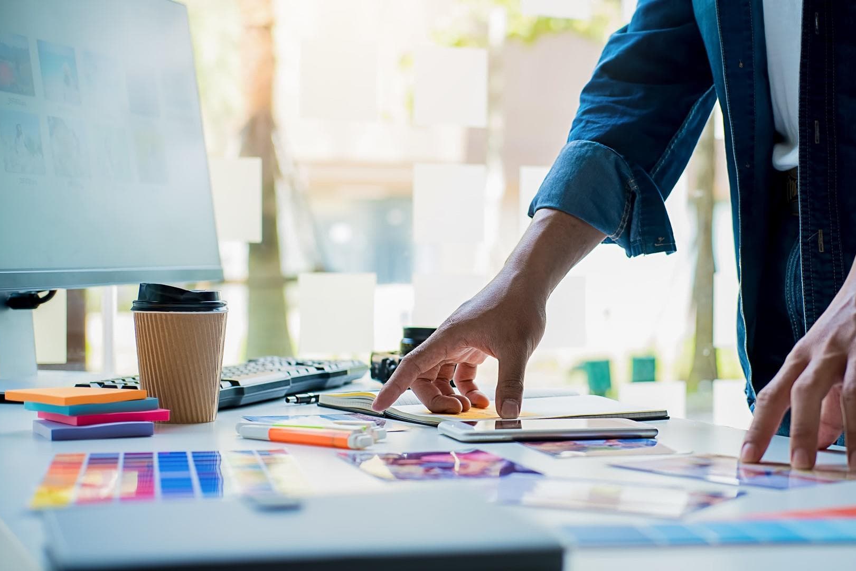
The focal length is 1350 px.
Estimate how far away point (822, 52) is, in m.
1.195
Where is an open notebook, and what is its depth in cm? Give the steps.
Position in the image: (529, 408)
Edge pixels: (319, 405), (666, 411)
Size in pixels = √((666 - 319)² + (411 - 405)²) = 347 px
Actual size ≈ 30.2 cm
Distance from the camera = focal length · actual size / size in pixels = 1350 · 30.2 / 347 = 117.5 cm
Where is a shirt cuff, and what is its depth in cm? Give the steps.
Position in the image: (607, 198)
Edge pixels: (553, 164), (674, 241)
Size in pixels = √((674 - 553)² + (241 - 164)²) = 143 px
Actual size ≈ 13.5 cm
Distance from the camera = focal length · actual size / size in pixels = 1350 · 13.5 / 143 = 127.4 cm
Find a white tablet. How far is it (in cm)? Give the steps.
Position in the image: (544, 430)
Edge pixels: (439, 430), (656, 428)
Size in pixels = √((656 - 439)² + (430 - 428)²) = 217 px
Actual size ≈ 16.5 cm
Distance from the camera = focal length · actual size / size in pixels = 1350 · 16.5 / 217 = 102.6 cm
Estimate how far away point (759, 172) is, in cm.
128.0
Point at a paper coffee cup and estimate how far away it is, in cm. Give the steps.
Position in the image: (180, 350)
Edge pixels: (170, 286), (191, 423)
Size in pixels = √((191 - 170)² + (423 - 286)²) = 139 px
Actual size ≈ 11.0 cm
Distance from the camera = focal length · actual size / size in pixels = 1350 · 11.0 / 139 = 106.8 cm
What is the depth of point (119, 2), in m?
1.407
